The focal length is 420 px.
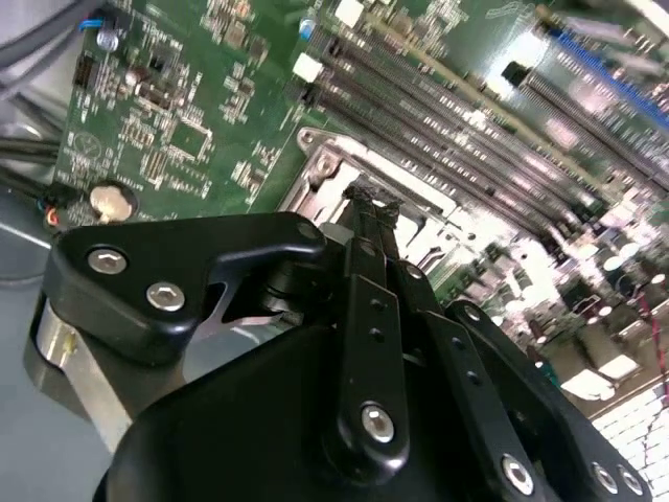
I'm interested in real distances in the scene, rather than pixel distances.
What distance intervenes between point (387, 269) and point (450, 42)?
0.10 m

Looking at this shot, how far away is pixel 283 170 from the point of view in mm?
192

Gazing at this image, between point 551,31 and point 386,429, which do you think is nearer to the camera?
point 386,429

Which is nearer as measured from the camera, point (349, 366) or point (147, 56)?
point (349, 366)

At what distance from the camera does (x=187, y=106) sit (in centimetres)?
17.8

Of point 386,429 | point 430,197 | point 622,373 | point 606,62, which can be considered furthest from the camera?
point 622,373

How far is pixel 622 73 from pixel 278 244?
0.449 ft

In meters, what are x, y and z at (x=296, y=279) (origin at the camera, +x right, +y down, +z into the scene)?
(-0.009, 0.008, 0.108)

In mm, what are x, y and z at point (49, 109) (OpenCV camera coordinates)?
(-136, -67, 197)

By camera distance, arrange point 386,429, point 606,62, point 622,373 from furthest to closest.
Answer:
point 622,373, point 606,62, point 386,429

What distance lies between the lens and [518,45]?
158 millimetres

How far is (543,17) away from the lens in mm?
148

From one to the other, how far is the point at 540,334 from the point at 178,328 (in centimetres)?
21.7

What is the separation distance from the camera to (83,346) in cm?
7.0

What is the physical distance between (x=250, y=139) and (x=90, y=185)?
86 mm

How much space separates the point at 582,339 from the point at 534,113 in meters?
0.14

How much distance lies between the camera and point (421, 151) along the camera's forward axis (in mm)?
181

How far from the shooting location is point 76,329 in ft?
0.23

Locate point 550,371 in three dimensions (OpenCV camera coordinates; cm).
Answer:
(13.4, 7.5, 25.3)

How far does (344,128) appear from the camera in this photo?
178mm

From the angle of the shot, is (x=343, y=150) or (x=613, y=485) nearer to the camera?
(x=613, y=485)

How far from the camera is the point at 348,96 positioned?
0.17 meters

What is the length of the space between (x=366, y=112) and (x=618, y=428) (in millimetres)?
207
